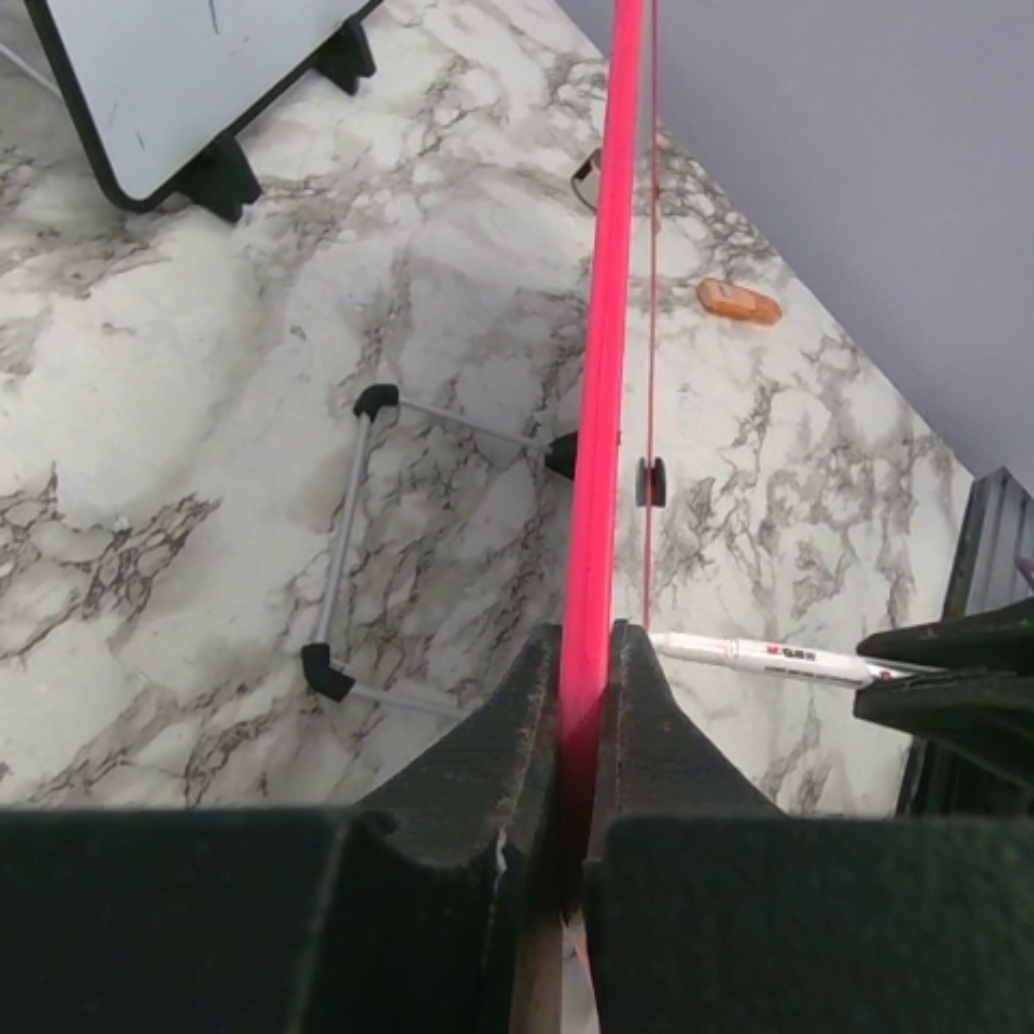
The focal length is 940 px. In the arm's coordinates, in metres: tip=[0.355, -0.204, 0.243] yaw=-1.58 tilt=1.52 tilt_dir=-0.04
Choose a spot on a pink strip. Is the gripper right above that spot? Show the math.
Pink strip: pixel (584, 559)
Where the gripper would land: (192, 933)
Gap right in the image ≈ -0.018 m (measured in the arm's xy plane; from this camera angle, the point appears right of the landing spot)
Gap up in the image ≈ -0.005 m (measured in the arm's xy plane; from this camera angle, the point appears above the landing spot)
Image right, in the arm's axes = (cos(yaw), sin(yaw)) = (cos(-1.58), sin(-1.58)) = (-0.009, -1.000)
Image up, in the arm's axes = (-sin(yaw), cos(yaw)) = (1.000, -0.009)
Move = gap right × image right + gap up × image up = -0.018 × (-0.009, -1.000) + (-0.005) × (1.000, -0.009) = (-0.005, 0.018) m
New position = tip + move = (0.355, -0.204) + (-0.005, 0.018) = (0.350, -0.186) m
Length of the move = √((-0.005)² + 0.018²) = 0.019 m
Lined up (within 0.02 m)? 0.019 < 0.02, so yes
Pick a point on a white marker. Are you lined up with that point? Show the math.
White marker: pixel (839, 666)
Where the gripper would land: (192, 933)
Gap right in the image ≈ 0.126 m
Gap up in the image ≈ 0.061 m
Image right, in the arm's axes = (cos(yaw), sin(yaw)) = (cos(-1.58), sin(-1.58)) = (-0.009, -1.000)
Image up, in the arm's axes = (-sin(yaw), cos(yaw)) = (1.000, -0.009)
Move = gap right × image right + gap up × image up = 0.126 × (-0.009, -1.000) + 0.061 × (1.000, -0.009) = (0.060, -0.127) m
New position = tip + move = (0.355, -0.204) + (0.060, -0.127) = (0.415, -0.331) m
Length of the move = √(0.060² + (-0.127)²) = 0.140 m
Lined up (within 0.02 m)? 0.140 ≥ 0.02, so no
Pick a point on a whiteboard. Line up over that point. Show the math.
Whiteboard: pixel (166, 65)
Where the gripper would land: (192, 933)
Gap right in the image ≈ -0.115 m
Gap up in the image ≈ 0.308 m
Image right, in the arm's axes = (cos(yaw), sin(yaw)) = (cos(-1.58), sin(-1.58)) = (-0.009, -1.000)
Image up, in the arm's axes = (-sin(yaw), cos(yaw)) = (1.000, -0.009)
Move = gap right × image right + gap up × image up = -0.115 × (-0.009, -1.000) + 0.308 × (1.000, -0.009) = (0.309, 0.112) m
New position = tip + move = (0.355, -0.204) + (0.309, 0.112) = (0.664, -0.092) m
Length of the move = √(0.309² + 0.112²) = 0.329 m
Lined up before moving (within 0.02 m)? 0.329 ≥ 0.02, so no
